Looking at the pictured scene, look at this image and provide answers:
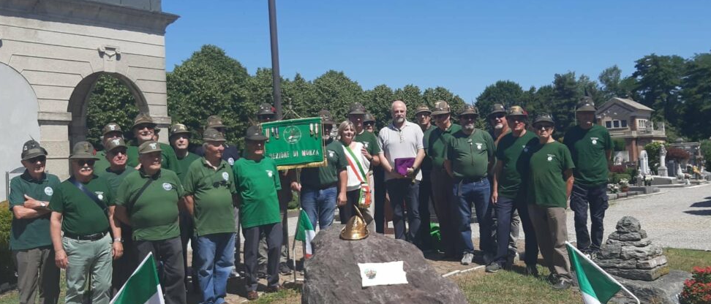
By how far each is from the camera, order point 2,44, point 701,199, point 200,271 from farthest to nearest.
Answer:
point 701,199
point 2,44
point 200,271

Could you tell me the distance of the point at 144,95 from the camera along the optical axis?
18.5 meters

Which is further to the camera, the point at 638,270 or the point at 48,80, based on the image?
the point at 48,80

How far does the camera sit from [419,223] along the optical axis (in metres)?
9.31

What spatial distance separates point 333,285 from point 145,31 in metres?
15.0

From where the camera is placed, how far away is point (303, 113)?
52.6 meters

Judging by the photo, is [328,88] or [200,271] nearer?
[200,271]

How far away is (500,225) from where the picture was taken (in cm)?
848

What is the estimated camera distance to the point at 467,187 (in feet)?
28.3

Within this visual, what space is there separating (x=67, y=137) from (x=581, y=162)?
13250 millimetres

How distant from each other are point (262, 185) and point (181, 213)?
1027mm

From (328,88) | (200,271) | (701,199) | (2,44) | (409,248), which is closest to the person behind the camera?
(409,248)

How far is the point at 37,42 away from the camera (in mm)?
15834

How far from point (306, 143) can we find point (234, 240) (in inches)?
64.2

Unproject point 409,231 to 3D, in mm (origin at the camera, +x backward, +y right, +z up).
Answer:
(-9350, 801, -1169)

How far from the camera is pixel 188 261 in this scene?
10.5 metres

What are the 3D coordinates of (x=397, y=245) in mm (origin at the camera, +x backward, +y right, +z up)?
(-5648, 373, -836)

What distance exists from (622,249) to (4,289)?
9357mm

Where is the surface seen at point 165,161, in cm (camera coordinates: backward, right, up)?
(-778, -234, -12)

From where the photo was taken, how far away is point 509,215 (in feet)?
27.7

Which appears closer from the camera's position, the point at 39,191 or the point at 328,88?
the point at 39,191

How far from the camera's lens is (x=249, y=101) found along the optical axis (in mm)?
46303

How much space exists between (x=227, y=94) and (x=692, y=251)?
36632 mm
